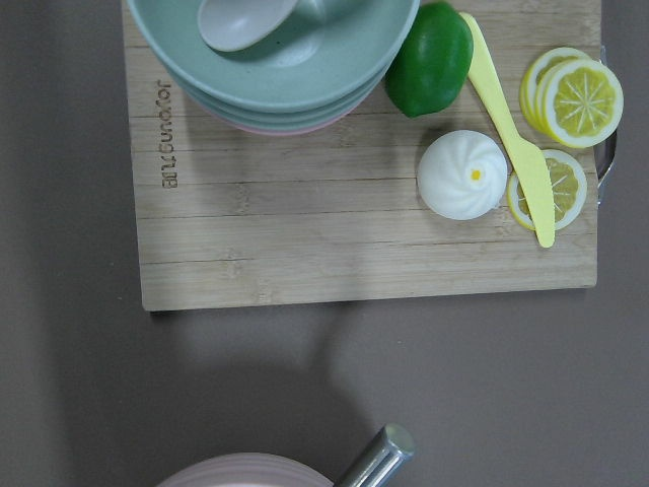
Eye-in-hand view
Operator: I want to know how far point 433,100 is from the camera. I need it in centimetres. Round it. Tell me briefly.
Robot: Around 29 cm.
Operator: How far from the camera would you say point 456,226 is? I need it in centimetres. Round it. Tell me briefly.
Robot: The camera is 33 cm from point 456,226.
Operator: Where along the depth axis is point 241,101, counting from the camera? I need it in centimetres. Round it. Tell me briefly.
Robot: Somewhere near 20 cm.
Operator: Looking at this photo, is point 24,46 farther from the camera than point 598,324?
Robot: No.
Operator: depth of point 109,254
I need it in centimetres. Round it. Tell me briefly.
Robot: 33 cm.
